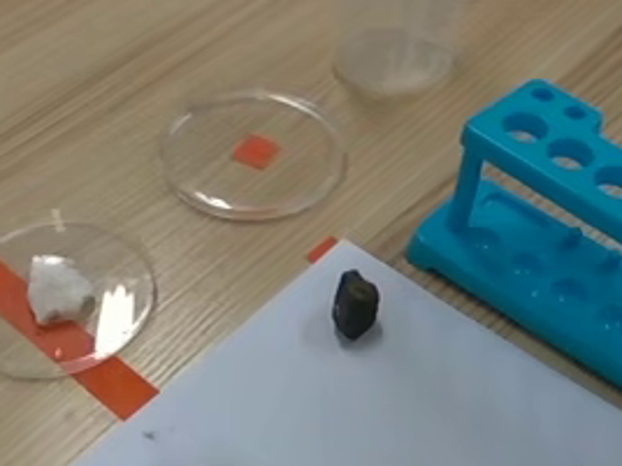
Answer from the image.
> checking depth order, pixel (131, 411) or pixel (495, 42) nearer the camera?
[1] pixel (495, 42) [2] pixel (131, 411)
2
> Tell me the distance from the viewpoint to pixel (363, 365).
[1] 55.7 centimetres [2] 38.2 centimetres [3] 118.4 centimetres [4] 81.2 centimetres
2
> What's the depth of pixel (45, 402) in this frame?
[1] 20.7 centimetres [2] 36.2 centimetres
2
> camera distance: pixel (391, 311) less than pixel (293, 142)?
[1] Yes [2] No
1
> Find the depth of pixel (328, 175).
[1] 77.8 centimetres [2] 46.4 centimetres
2
> Work out how far pixel (363, 365) is from pixel (391, 311).
[1] 1.8 centimetres [2] 3.3 centimetres
2
